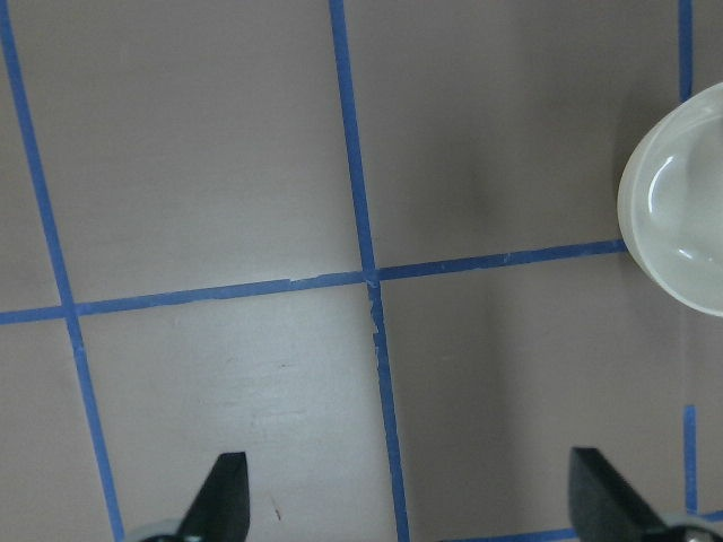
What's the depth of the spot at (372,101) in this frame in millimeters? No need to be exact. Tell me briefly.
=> The depth is 383 millimetres.
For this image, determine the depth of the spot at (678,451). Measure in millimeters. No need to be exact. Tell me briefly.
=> Its depth is about 426 millimetres.
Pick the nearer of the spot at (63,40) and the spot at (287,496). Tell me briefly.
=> The spot at (63,40), it seems.
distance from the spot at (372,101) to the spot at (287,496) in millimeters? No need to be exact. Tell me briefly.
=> They're about 325 millimetres apart.
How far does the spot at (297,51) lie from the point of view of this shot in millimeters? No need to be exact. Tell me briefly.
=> It's roughly 378 millimetres from the lens.
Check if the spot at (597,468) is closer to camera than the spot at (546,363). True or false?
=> True
